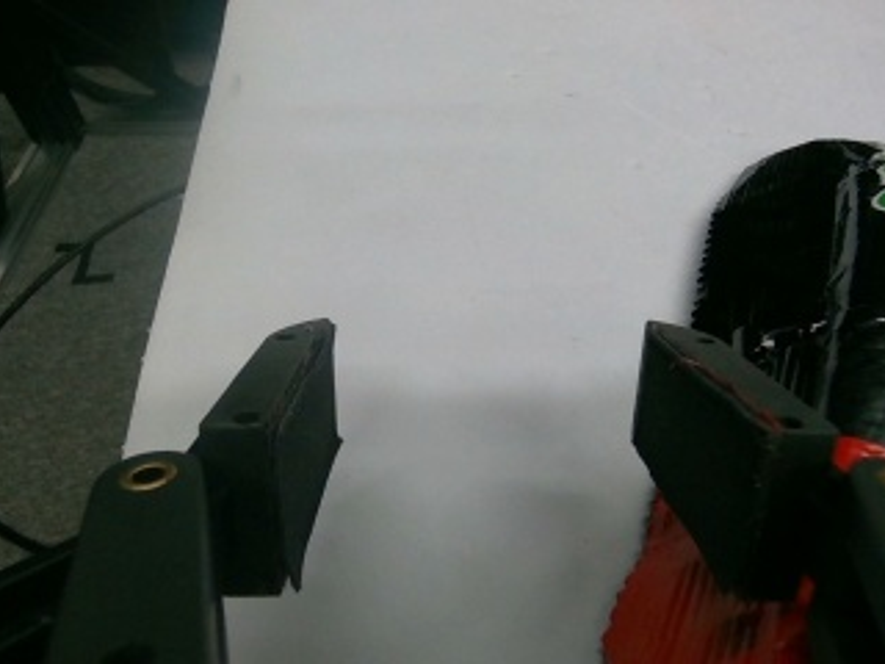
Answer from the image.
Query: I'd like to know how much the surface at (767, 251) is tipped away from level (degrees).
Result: 47°
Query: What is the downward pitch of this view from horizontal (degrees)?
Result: 54°
